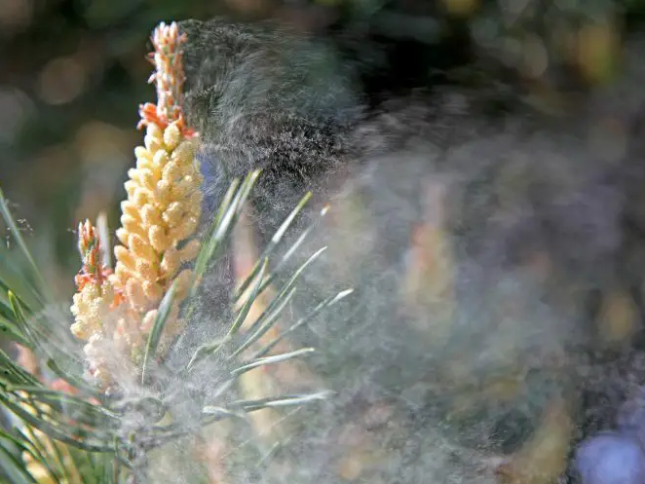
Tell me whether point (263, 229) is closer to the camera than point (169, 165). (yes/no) no
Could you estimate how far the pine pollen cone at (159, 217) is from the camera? about 22.9cm
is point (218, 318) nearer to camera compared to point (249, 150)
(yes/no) yes
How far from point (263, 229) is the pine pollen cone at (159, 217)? about 5.9cm
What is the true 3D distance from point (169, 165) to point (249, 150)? about 7.4cm
